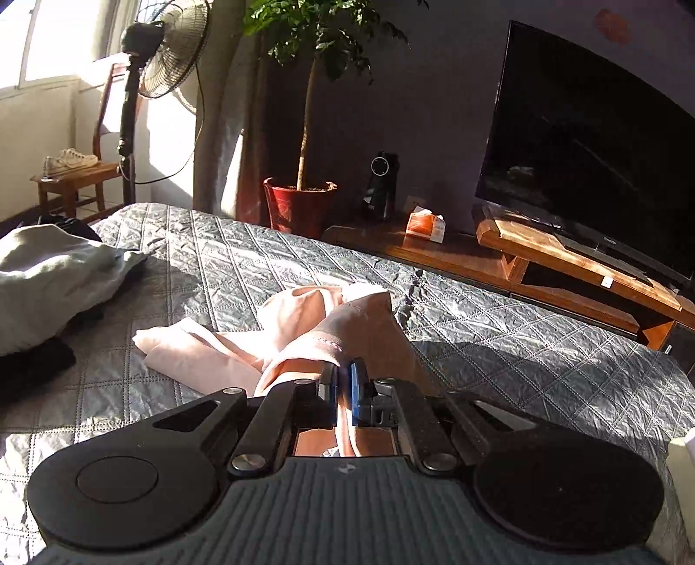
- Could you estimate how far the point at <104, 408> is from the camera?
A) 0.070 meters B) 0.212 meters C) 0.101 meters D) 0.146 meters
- B
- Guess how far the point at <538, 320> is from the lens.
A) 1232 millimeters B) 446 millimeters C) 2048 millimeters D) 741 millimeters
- B
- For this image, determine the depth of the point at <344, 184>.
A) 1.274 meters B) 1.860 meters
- A
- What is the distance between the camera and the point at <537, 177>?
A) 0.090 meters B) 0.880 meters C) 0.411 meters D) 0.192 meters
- B
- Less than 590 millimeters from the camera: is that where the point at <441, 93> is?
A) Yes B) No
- B
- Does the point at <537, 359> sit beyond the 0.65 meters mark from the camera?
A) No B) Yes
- A
